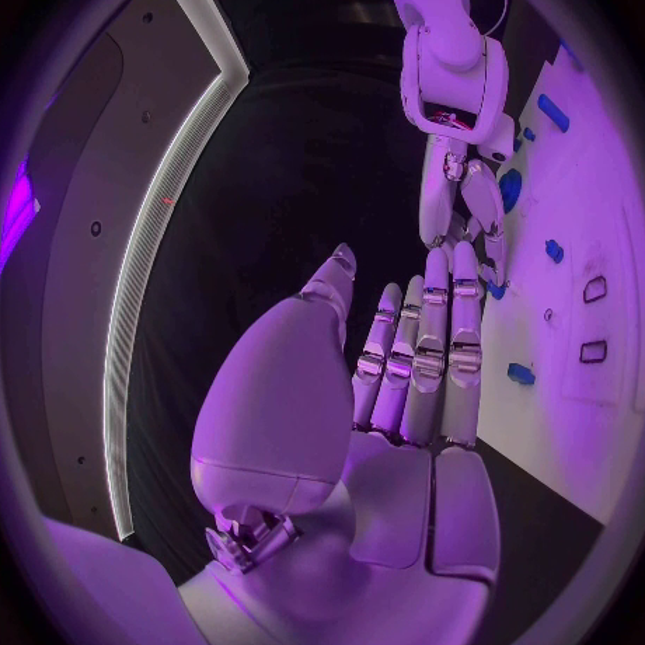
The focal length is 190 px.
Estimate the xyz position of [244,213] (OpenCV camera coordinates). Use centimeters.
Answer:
(-36.9, -40.7, 80.1)

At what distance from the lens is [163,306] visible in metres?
0.934

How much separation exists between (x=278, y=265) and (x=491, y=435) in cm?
75.0

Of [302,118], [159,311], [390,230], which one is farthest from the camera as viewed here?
[159,311]

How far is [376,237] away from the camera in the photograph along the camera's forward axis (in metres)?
0.639

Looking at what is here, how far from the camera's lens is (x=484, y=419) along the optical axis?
15.8 cm

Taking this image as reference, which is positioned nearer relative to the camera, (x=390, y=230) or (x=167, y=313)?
(x=390, y=230)

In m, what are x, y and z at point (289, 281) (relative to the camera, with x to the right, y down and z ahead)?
(-0.127, -0.128, 0.724)

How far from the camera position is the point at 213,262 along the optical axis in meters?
0.836

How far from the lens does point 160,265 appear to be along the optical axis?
976mm

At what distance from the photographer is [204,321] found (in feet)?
2.741

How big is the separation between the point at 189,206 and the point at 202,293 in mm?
514

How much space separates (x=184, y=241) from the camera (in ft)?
3.008

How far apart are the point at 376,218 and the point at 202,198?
3.222 feet

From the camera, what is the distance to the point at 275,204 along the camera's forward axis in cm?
75.9

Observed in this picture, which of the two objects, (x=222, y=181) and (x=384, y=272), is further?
(x=222, y=181)

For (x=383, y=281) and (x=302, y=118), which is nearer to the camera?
(x=383, y=281)

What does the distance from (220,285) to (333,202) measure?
58.1 cm

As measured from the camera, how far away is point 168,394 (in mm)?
885

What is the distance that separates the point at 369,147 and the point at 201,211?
927 mm

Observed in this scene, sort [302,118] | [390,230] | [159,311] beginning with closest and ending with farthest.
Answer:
1. [390,230]
2. [302,118]
3. [159,311]

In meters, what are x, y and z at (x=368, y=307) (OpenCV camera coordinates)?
(0.150, -0.039, 0.619)

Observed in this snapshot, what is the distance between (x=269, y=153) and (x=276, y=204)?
0.275m
